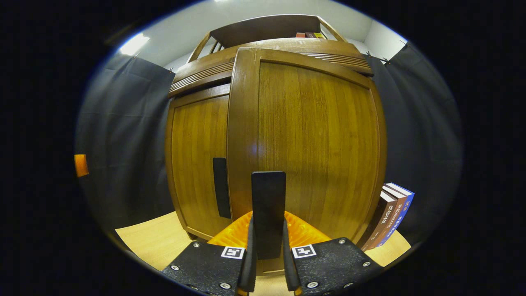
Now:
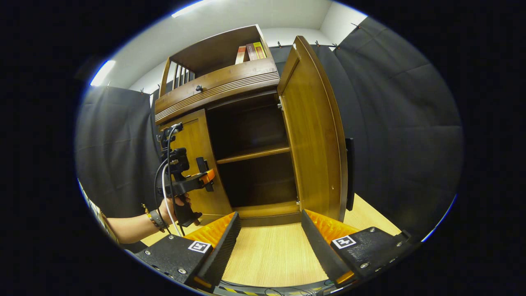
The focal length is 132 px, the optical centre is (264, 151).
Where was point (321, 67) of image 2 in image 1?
moved
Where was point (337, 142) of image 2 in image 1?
moved
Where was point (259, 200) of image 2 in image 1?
hidden
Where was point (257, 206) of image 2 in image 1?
hidden
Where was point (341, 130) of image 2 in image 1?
moved
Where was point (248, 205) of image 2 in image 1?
hidden
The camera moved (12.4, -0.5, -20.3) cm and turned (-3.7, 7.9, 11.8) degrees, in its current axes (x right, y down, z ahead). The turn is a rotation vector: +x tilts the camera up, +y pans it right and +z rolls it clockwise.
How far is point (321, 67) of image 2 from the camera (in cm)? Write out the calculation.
In image 1: it moved, so can't triangulate
Depth ~ 11.3 cm
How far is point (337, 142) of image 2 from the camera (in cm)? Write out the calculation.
In image 1: it moved, so can't triangulate
Depth ~ 12.7 cm
